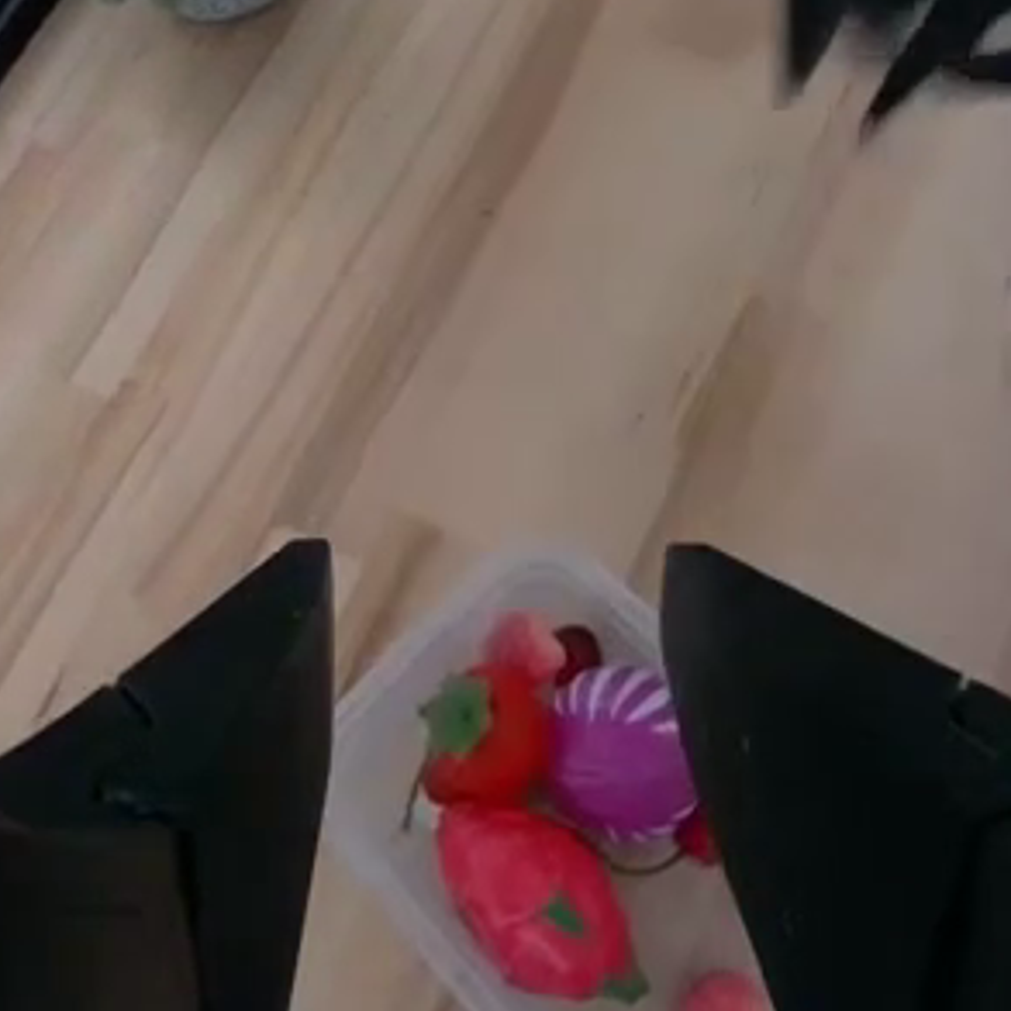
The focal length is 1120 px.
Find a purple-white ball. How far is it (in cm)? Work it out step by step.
Pixel: (622, 791)
Opposite edges: (622, 667), (622, 840)
Size in pixels = 840 - 667 = 173 px
Real size ~ 5.3 cm
Distance from the camera = focal length * real size / size in pixels = 1120 * 5.3 / 173 = 34.3 cm
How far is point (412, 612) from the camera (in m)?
0.424
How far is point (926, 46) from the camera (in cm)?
28.1
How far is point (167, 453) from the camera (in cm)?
47.0
